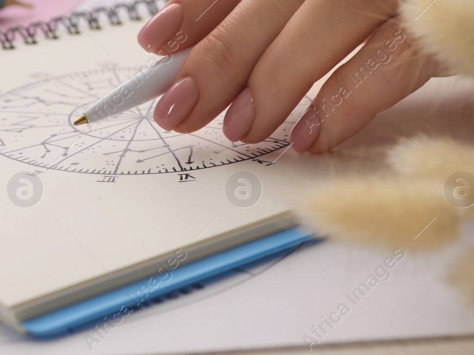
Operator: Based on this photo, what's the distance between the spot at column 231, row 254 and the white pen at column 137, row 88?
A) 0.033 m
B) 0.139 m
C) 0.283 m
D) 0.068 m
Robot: D
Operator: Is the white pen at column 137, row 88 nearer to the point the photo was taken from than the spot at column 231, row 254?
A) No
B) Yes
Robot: A
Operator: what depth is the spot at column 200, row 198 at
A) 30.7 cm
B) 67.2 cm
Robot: A
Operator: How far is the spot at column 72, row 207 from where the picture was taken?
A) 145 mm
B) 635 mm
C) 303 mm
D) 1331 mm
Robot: C
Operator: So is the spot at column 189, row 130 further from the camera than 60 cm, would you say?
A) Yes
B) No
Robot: B
